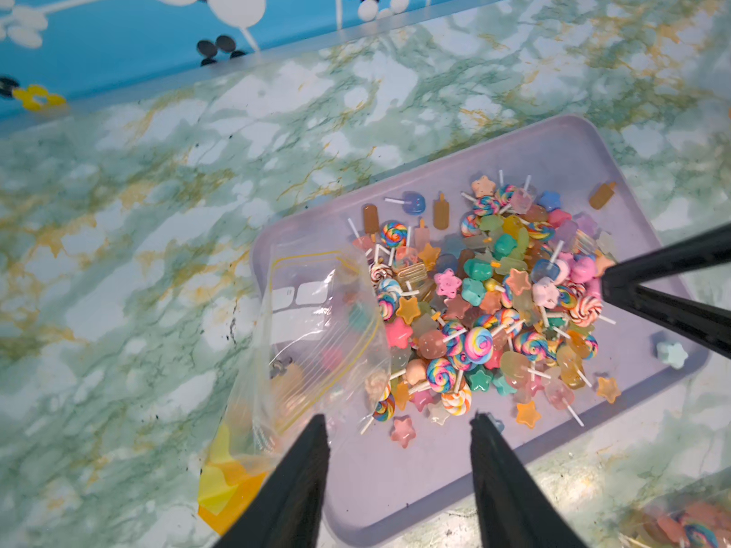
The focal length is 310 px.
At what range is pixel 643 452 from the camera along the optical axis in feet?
0.862

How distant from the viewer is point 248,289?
0.305 metres

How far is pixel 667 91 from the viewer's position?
0.319 meters

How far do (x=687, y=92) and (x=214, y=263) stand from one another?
560mm

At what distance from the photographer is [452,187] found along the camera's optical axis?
0.309 m

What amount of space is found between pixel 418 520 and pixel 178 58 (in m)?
0.505

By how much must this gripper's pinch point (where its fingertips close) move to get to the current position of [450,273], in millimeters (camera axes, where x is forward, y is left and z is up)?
(163, -66, 46)

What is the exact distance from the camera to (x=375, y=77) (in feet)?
1.107

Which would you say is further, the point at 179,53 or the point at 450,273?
the point at 179,53

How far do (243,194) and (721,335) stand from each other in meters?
0.360

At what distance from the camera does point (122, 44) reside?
33.2cm

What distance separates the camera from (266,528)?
6.7 centimetres

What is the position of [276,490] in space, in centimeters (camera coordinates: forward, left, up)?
(7.4, 1.9, -4.6)

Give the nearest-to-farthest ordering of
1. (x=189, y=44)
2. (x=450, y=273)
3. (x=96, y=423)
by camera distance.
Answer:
(x=450, y=273), (x=96, y=423), (x=189, y=44)

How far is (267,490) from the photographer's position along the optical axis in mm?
74

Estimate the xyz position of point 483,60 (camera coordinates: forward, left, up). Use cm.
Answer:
(33.6, -13.8, 23.5)

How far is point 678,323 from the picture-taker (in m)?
0.142

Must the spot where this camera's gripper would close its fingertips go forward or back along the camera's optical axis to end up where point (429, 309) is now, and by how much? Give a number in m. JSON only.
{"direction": "forward", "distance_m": 0.170}

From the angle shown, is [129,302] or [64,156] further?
[64,156]

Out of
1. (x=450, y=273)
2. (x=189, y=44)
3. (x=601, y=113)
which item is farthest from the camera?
(x=189, y=44)

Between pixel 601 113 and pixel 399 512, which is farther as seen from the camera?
pixel 601 113

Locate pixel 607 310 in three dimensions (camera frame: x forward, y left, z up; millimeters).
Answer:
(284, -240, -34)

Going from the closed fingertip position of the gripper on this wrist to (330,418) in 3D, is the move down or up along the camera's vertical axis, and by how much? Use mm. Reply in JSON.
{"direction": "down", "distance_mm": 33}

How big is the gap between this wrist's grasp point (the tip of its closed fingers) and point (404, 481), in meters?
0.212

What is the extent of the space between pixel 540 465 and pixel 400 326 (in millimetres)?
174

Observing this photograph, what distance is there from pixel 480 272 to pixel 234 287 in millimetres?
228

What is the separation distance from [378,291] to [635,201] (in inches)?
10.91
